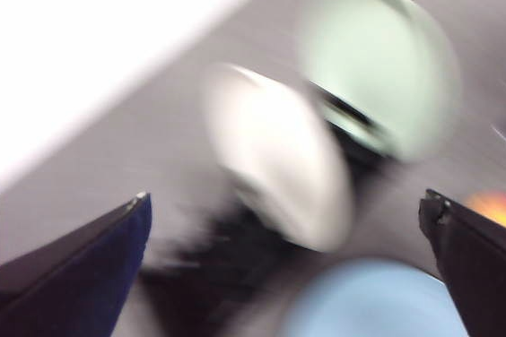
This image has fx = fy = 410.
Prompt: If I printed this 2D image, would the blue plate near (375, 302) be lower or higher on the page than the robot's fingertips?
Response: lower

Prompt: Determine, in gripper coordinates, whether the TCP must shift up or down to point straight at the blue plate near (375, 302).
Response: down

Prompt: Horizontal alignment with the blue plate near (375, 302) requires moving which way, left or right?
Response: right

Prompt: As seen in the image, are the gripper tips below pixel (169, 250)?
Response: no

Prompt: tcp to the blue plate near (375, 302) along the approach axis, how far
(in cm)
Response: 21.2 centimeters

